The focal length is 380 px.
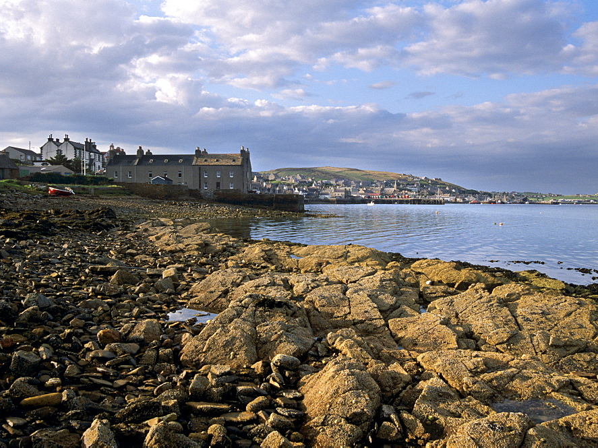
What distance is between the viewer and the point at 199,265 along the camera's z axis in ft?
46.4

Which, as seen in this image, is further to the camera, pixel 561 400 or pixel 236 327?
pixel 236 327

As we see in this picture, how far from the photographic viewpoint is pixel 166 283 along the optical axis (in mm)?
10582

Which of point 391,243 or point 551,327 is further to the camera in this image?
point 391,243

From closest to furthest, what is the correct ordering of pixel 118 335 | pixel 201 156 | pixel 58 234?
pixel 118 335 < pixel 58 234 < pixel 201 156

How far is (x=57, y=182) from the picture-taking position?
55656 millimetres

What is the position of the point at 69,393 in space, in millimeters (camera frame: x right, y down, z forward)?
(-2781, 2057, 4698)

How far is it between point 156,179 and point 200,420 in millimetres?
72795

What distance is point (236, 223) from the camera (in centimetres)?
3833

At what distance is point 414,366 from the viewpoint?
19.9ft

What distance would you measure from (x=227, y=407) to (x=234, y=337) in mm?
1690

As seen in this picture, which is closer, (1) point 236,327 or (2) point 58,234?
(1) point 236,327

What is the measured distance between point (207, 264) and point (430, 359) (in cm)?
993

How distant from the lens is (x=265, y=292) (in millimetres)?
9716

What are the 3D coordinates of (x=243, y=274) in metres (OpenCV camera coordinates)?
(-1.59, 1.46, 11.01)

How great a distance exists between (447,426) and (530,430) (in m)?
0.90

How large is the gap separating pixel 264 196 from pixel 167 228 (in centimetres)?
4419

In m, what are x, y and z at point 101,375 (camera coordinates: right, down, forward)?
(-2.79, 2.15, 5.46)

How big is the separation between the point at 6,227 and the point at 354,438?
17.5m

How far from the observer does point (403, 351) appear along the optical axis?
22.0 feet

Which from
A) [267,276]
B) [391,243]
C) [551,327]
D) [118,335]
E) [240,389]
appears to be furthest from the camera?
[391,243]

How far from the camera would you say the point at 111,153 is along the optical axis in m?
79.4

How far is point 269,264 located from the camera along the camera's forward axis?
1534cm
